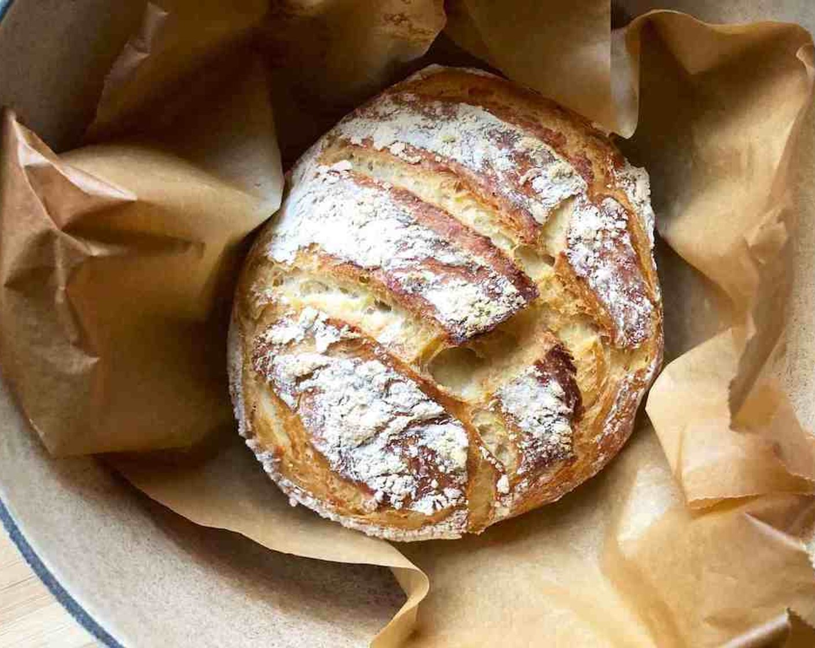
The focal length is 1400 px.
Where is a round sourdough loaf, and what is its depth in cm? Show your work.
Pixel: (447, 310)
Endpoints: (333, 519), (555, 105)
Size in the image = sqrt((555 - 333)**2 + (519 - 105)**2) = 470 px
Real size ~ 20.0 cm
Depth = focal length * real size / size in the image = 1400 * 20.0 / 470 = 59.6 cm
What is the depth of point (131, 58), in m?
0.565
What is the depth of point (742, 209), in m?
0.584
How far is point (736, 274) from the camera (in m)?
0.583
